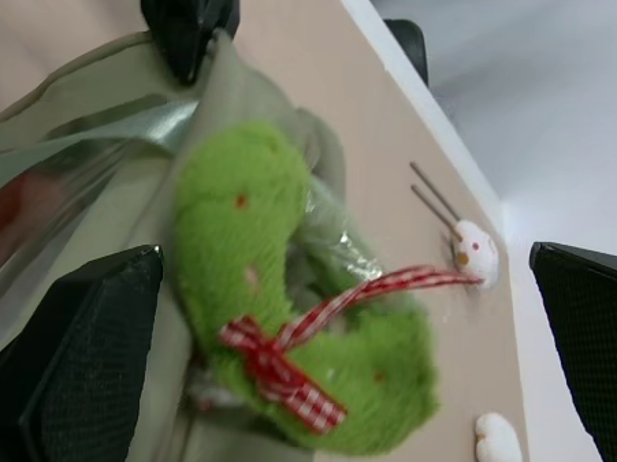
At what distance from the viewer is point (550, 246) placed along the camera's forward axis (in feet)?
0.33

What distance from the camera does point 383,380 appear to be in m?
0.12

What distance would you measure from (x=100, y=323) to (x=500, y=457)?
51.6cm

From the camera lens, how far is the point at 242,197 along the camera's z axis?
117 mm

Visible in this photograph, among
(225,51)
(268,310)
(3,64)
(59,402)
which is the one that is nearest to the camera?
(59,402)

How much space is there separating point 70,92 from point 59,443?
13.2 centimetres

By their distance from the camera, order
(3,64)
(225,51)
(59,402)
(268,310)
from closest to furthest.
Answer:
(59,402), (268,310), (225,51), (3,64)

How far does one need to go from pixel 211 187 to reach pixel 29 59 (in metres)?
0.21

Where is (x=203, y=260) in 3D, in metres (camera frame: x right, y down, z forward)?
(-0.022, 0.006, 0.112)

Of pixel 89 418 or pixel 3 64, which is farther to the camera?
pixel 3 64

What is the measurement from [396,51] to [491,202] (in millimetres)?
305

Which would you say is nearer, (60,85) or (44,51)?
(60,85)

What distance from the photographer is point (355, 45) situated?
680mm

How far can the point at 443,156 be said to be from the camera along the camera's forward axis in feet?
2.69

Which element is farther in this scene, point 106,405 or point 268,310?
point 268,310

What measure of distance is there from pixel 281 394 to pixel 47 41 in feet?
0.84

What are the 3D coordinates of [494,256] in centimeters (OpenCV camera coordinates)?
(23.5, 3.2, 68.8)

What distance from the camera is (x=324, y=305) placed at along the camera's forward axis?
0.398ft

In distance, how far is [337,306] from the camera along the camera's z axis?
4.76 inches

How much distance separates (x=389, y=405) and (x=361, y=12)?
2.382 feet

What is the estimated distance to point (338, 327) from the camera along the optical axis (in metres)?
0.12

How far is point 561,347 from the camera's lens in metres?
0.10

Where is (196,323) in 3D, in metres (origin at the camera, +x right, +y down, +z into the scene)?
(-0.024, 0.019, 0.114)
